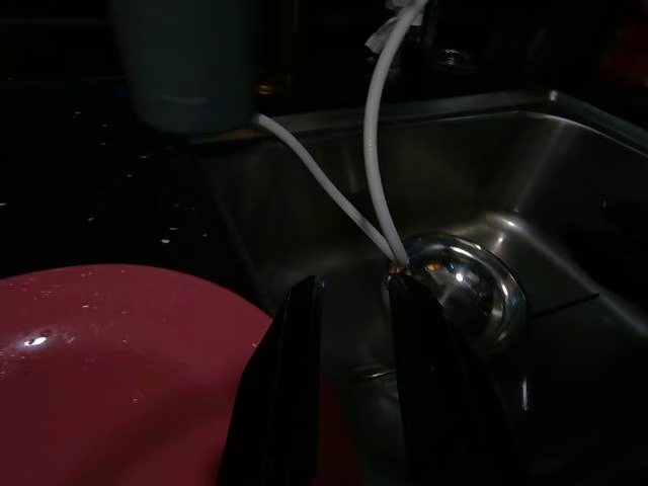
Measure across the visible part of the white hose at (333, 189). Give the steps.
Physical size ≈ 16.6 cm
Edge pixels: (259, 114), (389, 246)
Size in pixels = √((389 - 259)² + (246 - 114)²) = 185 px
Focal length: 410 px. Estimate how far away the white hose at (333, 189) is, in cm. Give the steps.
Depth = focal length × physical size / size in pixels = 410 × 16.6 / 185 = 36.8 cm
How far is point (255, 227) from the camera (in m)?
0.426
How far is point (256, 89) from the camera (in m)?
0.350
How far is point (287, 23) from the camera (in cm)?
37.9
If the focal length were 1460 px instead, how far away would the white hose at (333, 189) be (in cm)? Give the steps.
Depth = focal length × physical size / size in pixels = 1460 × 16.6 / 185 = 131.0 cm
